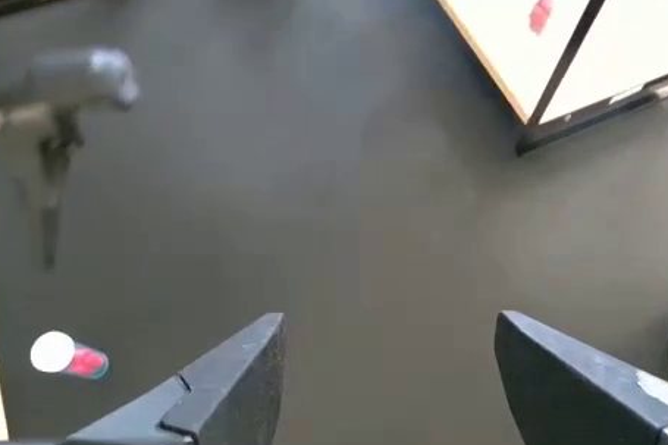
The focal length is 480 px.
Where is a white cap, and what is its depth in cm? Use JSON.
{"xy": [55, 347], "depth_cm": 33.0}
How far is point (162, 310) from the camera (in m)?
0.40
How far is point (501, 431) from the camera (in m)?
0.36
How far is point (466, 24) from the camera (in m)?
0.45
